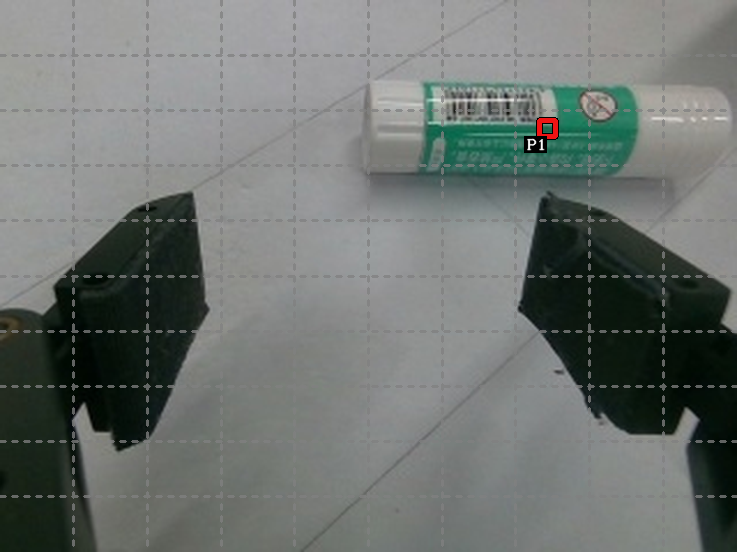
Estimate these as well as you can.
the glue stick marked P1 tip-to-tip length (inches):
3.8
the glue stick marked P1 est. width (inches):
0.9
